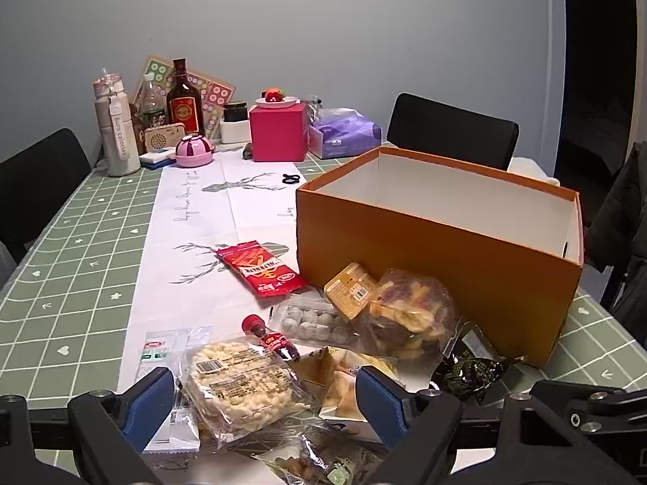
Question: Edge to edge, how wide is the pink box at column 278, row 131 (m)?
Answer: Somewhere near 0.123 metres.

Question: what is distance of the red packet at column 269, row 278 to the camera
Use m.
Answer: That's 0.471 metres.

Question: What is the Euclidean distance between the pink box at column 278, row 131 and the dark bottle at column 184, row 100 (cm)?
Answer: They're about 35.1 centimetres apart.

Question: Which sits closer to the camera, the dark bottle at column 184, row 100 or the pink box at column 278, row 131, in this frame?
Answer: The pink box is nearer.

